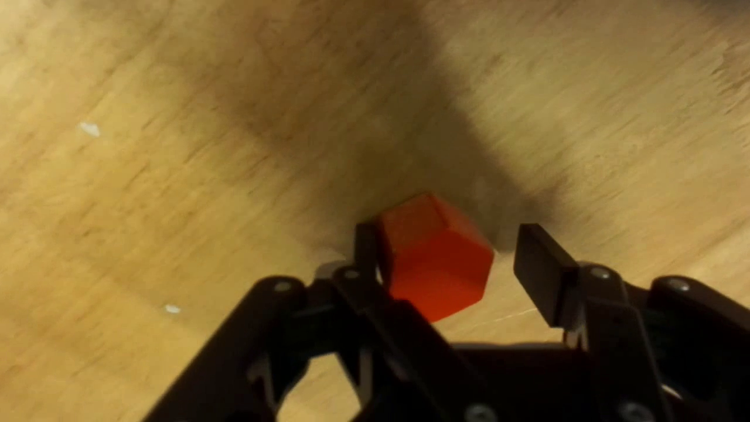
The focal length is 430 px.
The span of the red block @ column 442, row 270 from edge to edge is 0.035 m.
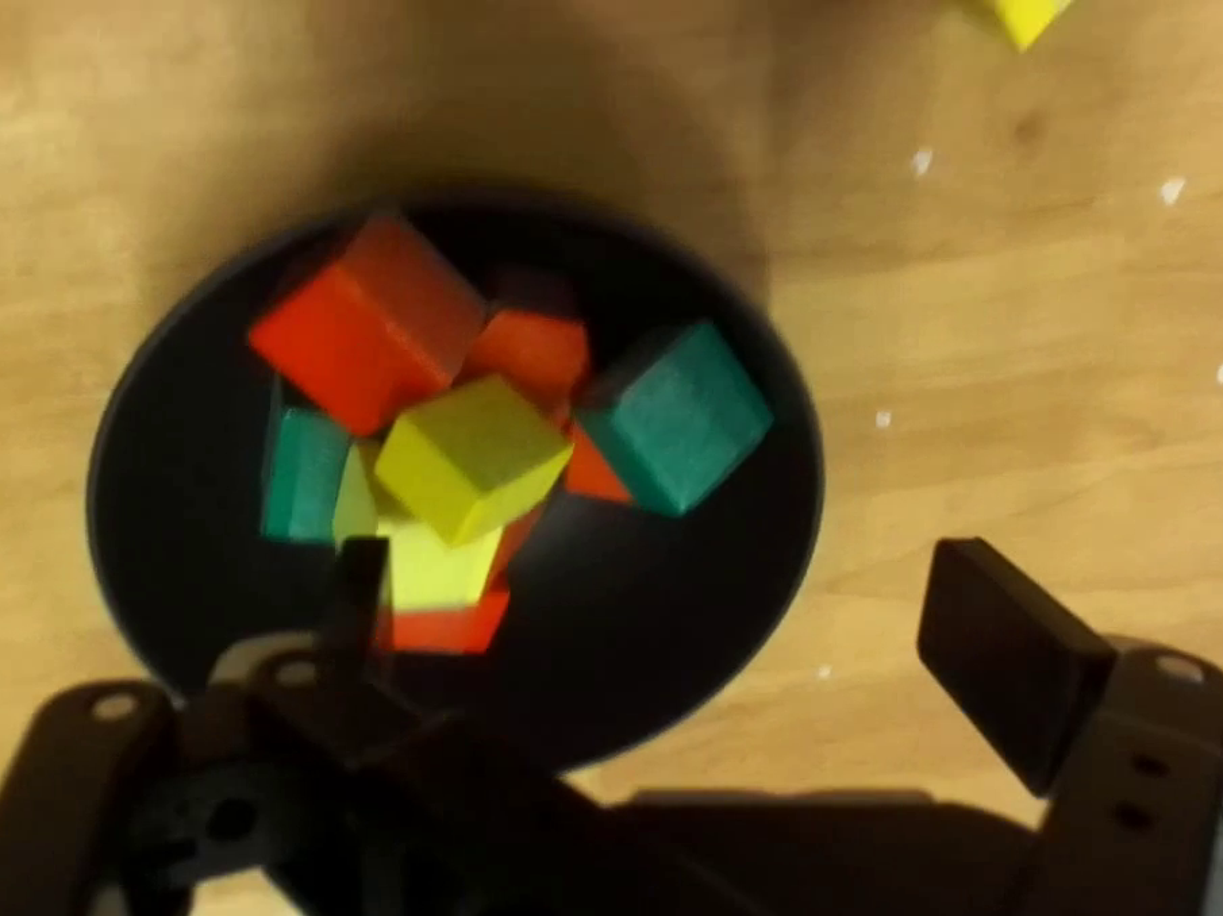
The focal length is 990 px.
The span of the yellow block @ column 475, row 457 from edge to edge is 0.040 m.
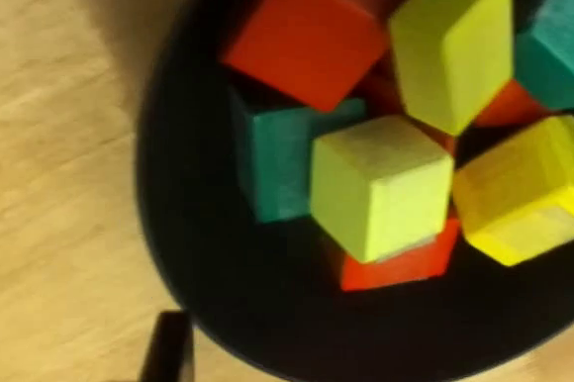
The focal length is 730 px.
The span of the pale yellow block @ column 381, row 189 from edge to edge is 0.047 m.
